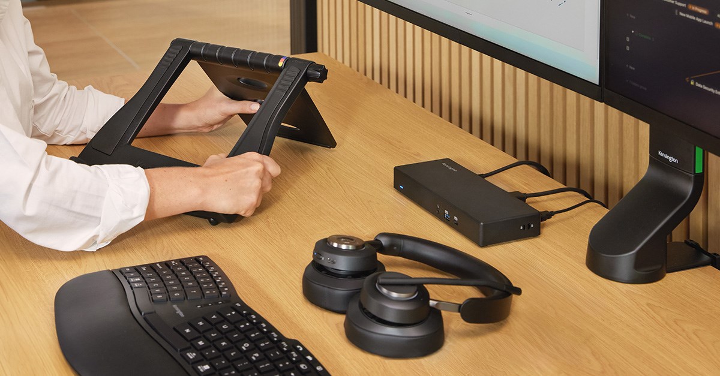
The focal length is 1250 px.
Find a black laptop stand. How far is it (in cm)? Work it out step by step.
Location: (233, 83)
Endpoints: (73, 157), (326, 77)
Span in the image = √((326 - 73)² + (157 - 77)²) = 265 px
Real span ≈ 32.5 cm
Depth = focal length × real span / span in the image = 1250 × 32.5 / 265 = 153.3 cm
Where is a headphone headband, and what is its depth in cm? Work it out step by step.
Location: (456, 268)
Endpoints: (381, 232), (508, 307)
Span in the image = √((508 - 381)² + (307 - 232)²) = 147 px
Real span ≈ 14.4 cm
Depth = focal length × real span / span in the image = 1250 × 14.4 / 147 = 122.4 cm
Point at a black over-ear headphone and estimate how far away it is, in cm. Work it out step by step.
Location: (399, 295)
Endpoints: (302, 280), (510, 304)
Span in the image = √((510 - 302)² + (304 - 280)²) = 209 px
Real span ≈ 19.1 cm
Depth = focal length × real span / span in the image = 1250 × 19.1 / 209 = 114.2 cm
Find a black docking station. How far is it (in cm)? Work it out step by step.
Location: (467, 201)
Endpoints: (395, 168), (539, 233)
Span in the image = √((539 - 395)² + (233 - 168)²) = 158 px
Real span ≈ 17.1 cm
Depth = focal length × real span / span in the image = 1250 × 17.1 / 158 = 135.3 cm
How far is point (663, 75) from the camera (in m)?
1.147
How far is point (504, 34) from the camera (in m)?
1.328
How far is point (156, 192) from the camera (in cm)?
134.3
